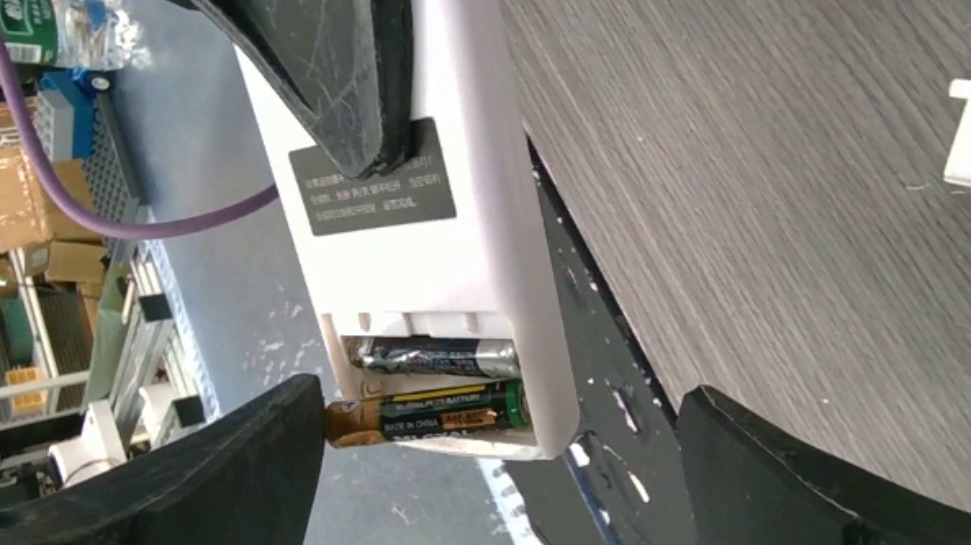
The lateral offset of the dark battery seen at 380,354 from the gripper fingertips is 2.5 centimeters left.
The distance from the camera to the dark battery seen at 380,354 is 14.6 centimeters.
